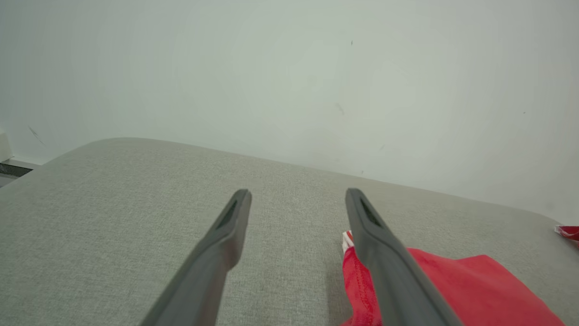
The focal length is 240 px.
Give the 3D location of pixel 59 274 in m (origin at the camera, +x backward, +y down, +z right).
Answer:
(-0.178, 0.090, -0.186)

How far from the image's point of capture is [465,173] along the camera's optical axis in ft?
2.42

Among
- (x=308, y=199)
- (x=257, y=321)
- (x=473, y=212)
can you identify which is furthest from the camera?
(x=473, y=212)

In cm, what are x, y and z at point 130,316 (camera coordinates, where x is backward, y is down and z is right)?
(-16.0, 11.2, -11.6)

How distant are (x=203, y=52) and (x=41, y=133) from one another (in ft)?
1.92

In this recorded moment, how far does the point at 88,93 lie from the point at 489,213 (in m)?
1.00

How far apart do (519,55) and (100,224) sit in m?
0.95

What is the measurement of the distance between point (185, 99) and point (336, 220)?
549 millimetres

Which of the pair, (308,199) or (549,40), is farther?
(549,40)

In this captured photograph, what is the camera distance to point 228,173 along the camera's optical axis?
0.36 m

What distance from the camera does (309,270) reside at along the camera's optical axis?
22.1 centimetres

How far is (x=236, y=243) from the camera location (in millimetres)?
81

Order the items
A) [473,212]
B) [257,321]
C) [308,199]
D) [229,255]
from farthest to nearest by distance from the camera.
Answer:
[473,212] → [308,199] → [257,321] → [229,255]

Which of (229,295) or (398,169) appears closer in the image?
(229,295)

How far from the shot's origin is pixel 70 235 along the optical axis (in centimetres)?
21.1

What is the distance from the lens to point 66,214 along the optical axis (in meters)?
0.23

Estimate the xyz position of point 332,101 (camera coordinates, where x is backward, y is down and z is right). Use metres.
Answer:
(-0.649, -0.166, 0.118)

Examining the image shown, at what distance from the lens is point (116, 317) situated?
0.16 meters

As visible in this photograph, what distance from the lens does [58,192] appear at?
0.26 m

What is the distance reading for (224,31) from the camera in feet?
1.91

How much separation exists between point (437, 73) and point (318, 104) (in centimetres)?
32.6

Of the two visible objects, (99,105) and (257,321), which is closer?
(257,321)

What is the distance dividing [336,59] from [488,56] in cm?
40.6
